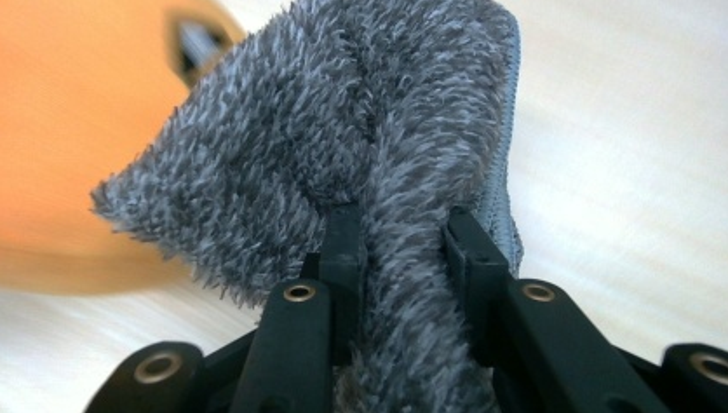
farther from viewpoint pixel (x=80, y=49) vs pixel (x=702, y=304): pixel (x=80, y=49)
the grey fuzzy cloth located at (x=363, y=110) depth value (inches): 4.6
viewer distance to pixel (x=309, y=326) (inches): 2.5
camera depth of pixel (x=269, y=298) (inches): 2.7
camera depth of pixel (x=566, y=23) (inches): 9.2
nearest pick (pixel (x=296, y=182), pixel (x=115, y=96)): pixel (x=296, y=182)
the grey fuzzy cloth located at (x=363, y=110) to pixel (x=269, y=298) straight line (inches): 2.7
